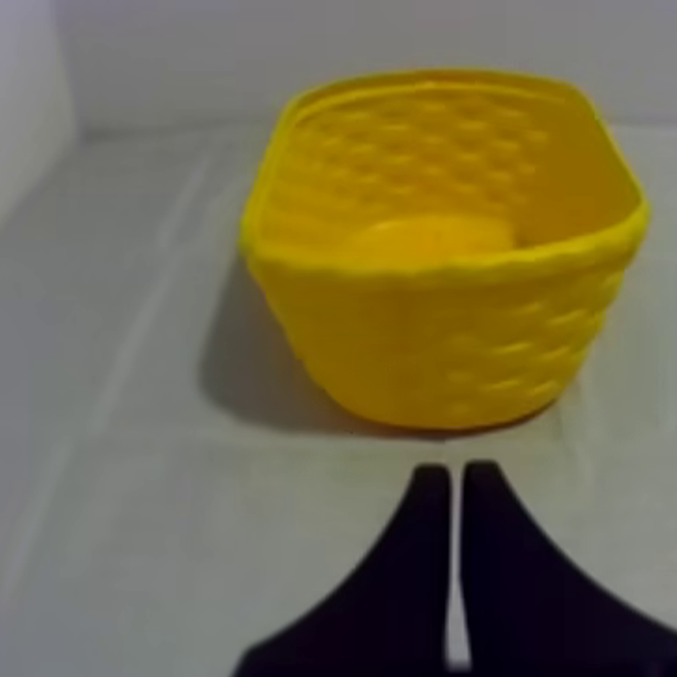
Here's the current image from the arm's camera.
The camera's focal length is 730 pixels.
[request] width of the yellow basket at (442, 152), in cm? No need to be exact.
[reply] 18 cm
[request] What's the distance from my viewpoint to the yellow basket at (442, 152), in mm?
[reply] 485 mm
